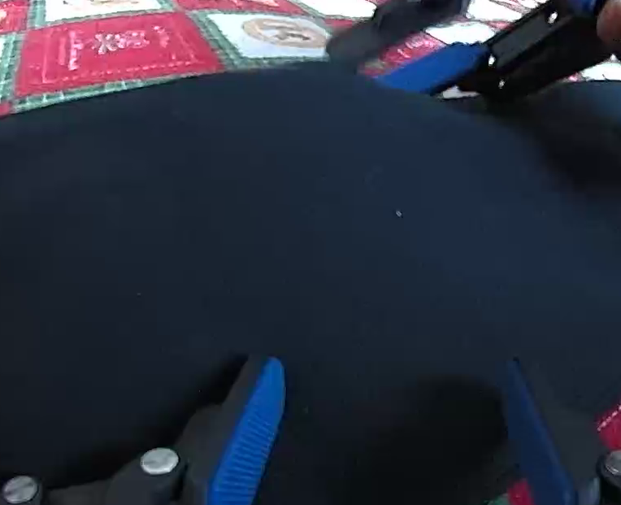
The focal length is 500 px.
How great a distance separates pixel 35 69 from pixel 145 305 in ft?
0.501

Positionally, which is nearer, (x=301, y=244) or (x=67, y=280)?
(x=67, y=280)

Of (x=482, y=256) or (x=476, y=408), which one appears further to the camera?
(x=482, y=256)

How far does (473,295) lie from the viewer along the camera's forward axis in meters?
0.139

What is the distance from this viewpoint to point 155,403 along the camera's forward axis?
10.2 centimetres

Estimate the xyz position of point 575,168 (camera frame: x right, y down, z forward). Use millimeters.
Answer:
(115, -37, 194)

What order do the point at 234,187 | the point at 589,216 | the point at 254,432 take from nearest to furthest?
1. the point at 254,432
2. the point at 234,187
3. the point at 589,216

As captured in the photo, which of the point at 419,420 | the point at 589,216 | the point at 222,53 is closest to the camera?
the point at 419,420

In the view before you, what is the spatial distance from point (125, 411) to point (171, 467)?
0.027 meters

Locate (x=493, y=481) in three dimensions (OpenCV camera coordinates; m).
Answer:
(0.046, 0.061, 0.115)

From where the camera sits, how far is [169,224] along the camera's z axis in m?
0.126

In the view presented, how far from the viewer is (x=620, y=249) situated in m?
0.170

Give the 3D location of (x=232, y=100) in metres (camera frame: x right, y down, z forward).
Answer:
(-0.027, -0.049, 0.157)

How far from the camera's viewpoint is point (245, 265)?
126 millimetres

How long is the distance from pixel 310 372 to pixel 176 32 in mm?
207

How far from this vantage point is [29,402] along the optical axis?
3.68 inches

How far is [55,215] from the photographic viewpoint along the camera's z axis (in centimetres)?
11.8

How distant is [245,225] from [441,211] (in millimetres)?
63

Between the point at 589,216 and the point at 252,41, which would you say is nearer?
the point at 589,216

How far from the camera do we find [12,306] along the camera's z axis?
0.103 metres

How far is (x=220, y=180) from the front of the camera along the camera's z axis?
0.138 m

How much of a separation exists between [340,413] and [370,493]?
0.020 meters

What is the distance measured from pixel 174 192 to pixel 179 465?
0.247 ft
